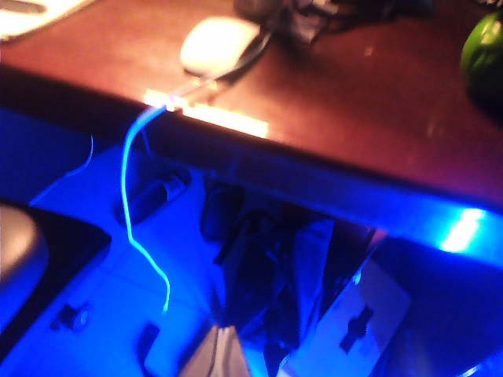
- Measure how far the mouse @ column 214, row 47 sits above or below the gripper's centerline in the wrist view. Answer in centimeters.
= up: 3.1
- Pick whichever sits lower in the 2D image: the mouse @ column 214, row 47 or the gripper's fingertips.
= the gripper's fingertips
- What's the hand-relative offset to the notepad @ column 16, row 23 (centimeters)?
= left: 25.2; up: 5.0; forward: 35.1
